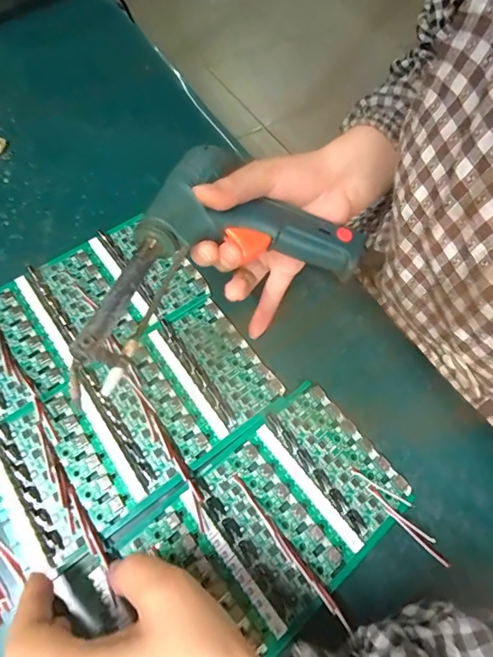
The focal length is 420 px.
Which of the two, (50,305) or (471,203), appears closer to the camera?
(471,203)

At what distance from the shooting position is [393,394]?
312 mm

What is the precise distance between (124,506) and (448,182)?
0.917ft

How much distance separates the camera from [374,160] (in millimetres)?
311

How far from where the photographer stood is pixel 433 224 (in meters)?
0.238

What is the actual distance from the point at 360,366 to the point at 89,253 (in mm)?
244

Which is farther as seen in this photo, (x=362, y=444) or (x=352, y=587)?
(x=362, y=444)

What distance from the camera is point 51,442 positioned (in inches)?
11.83

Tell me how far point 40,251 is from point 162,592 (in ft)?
0.930

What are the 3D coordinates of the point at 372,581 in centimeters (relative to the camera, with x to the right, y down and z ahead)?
(7.8, 15.4, 26.1)

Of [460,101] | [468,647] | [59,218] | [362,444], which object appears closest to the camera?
[468,647]

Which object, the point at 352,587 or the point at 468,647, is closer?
the point at 468,647

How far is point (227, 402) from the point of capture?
0.309m

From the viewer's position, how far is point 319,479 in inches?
11.20

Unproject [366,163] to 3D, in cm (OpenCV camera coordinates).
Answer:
(9.4, -12.7, 30.9)

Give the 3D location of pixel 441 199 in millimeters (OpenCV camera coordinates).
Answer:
(114, -75, 231)

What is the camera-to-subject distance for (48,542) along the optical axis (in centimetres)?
27.3

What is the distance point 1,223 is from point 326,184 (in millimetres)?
284

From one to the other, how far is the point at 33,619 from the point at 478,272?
0.922 feet

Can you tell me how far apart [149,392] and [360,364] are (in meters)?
0.160

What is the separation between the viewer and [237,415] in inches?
12.03

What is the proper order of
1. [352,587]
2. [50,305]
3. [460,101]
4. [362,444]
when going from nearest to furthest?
[460,101]
[352,587]
[362,444]
[50,305]

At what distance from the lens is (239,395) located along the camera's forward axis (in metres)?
0.311
